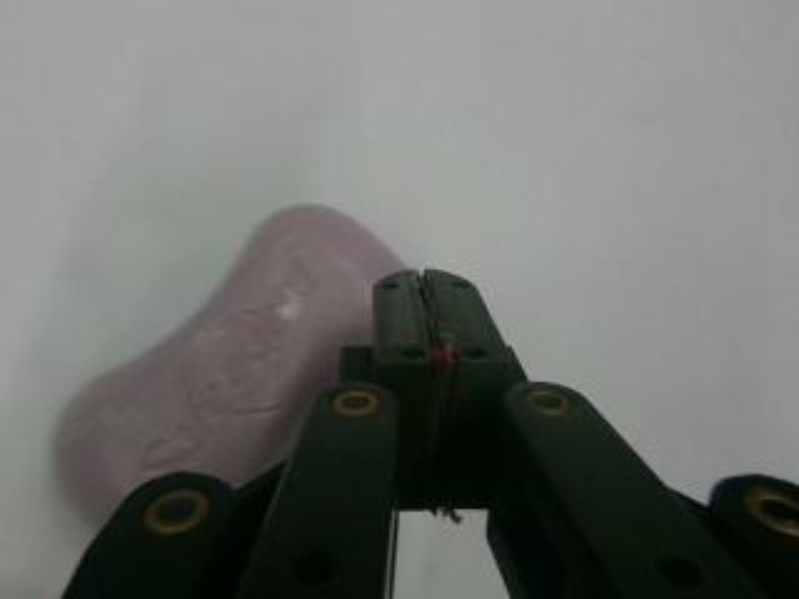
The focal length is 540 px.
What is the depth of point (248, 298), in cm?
15.1
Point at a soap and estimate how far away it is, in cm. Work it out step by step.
Pixel: (228, 363)
Endpoints: (83, 513), (377, 243)
Span in pixels = √((377 - 83)² + (513 - 243)²) = 399 px
Actual span ≈ 10.8 cm
Depth = focal length · actual span / span in pixels = 540 · 10.8 / 399 = 14.6 cm
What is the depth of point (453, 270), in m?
0.162
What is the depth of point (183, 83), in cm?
17.7
